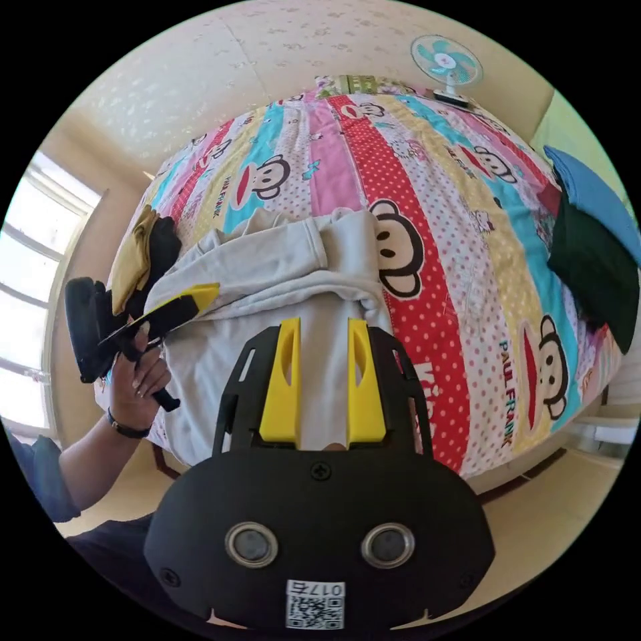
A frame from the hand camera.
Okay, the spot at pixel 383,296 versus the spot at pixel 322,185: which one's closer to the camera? The spot at pixel 383,296
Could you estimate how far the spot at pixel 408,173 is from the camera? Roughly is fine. ~318 millimeters
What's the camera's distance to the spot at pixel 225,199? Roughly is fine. ~424 millimeters
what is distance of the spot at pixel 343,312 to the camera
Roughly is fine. ~280 millimeters
